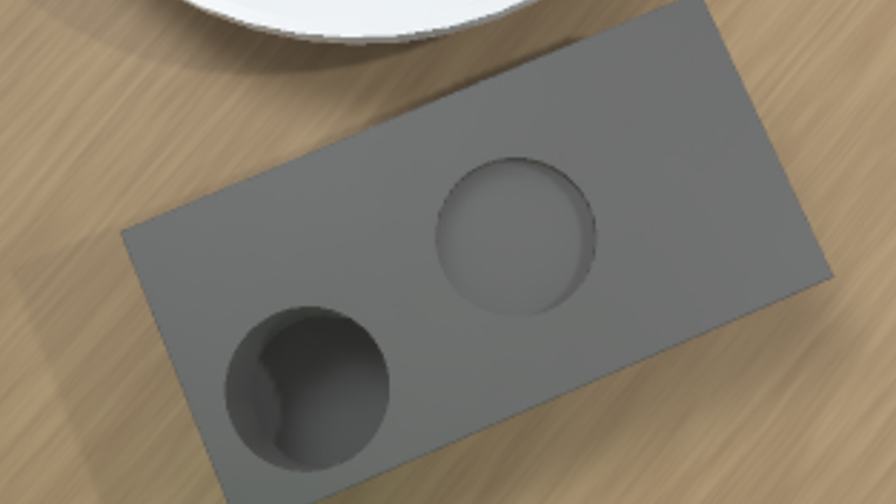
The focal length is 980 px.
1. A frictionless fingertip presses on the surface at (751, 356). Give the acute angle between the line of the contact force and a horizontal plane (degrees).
Around 90 deg.
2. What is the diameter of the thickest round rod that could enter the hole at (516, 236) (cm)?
Around 4 cm.
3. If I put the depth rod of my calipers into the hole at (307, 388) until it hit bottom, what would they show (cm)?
Around 3 cm.
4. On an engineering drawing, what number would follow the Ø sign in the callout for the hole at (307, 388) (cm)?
Around 4 cm.
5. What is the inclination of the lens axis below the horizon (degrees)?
Around 82 deg.
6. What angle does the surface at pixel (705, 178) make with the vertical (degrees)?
Around 90 deg.
